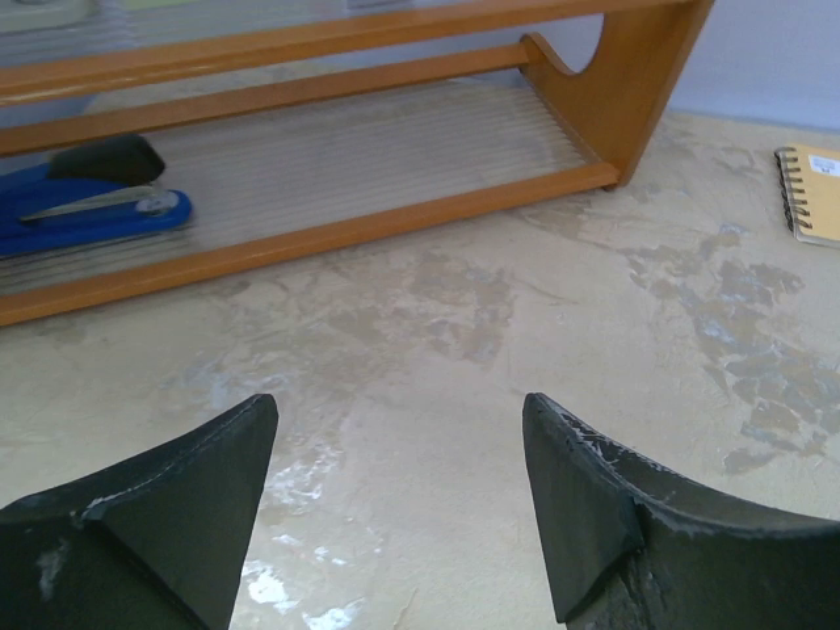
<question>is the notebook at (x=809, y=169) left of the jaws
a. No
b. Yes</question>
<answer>a</answer>
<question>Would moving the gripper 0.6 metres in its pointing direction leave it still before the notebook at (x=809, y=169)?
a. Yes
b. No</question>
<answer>b</answer>
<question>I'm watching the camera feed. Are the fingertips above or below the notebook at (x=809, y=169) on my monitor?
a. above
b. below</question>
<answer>b</answer>
